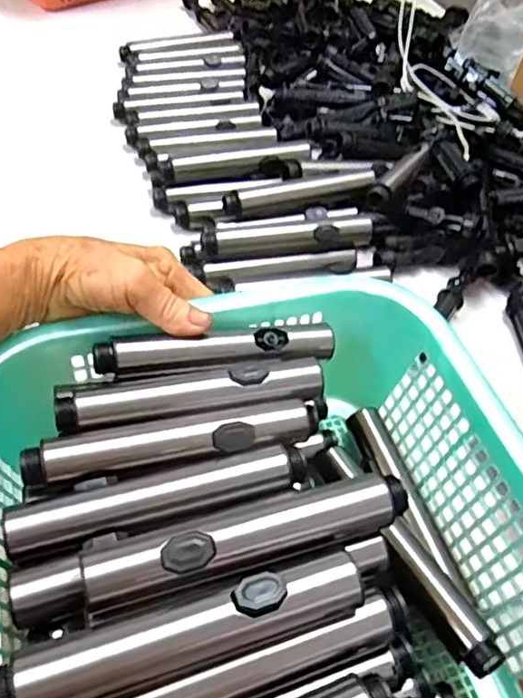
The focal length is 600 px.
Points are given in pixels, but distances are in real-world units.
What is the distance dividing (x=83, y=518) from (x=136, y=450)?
42mm

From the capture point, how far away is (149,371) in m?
0.356

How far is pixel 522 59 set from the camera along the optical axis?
2.372ft

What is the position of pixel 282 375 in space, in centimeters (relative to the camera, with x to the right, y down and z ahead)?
(1.2, 1.6, 35.0)

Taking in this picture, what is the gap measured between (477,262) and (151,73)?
45.8 cm

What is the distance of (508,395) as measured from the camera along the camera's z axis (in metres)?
0.483

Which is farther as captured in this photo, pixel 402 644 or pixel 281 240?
pixel 281 240

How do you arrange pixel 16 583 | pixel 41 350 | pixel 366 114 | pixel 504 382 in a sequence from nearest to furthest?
pixel 16 583 < pixel 41 350 < pixel 504 382 < pixel 366 114

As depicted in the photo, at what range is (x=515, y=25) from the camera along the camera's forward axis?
812 millimetres

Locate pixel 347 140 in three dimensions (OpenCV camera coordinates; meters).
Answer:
(0.089, -0.216, 0.621)

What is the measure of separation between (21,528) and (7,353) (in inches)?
4.11

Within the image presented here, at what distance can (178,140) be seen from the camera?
0.641 m

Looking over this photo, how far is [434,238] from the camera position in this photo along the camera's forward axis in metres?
0.579

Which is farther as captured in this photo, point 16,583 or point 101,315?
point 101,315

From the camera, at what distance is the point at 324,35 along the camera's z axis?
756 mm

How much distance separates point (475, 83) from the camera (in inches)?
28.89

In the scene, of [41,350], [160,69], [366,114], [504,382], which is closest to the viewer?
[41,350]

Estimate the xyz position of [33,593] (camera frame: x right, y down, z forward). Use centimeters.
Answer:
(-10.1, 10.9, 26.8)

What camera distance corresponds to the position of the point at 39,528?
288 mm

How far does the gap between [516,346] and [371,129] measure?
11.48 inches

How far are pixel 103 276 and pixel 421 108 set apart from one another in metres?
0.476

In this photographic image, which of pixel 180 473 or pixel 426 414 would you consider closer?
pixel 180 473

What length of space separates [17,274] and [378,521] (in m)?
0.230
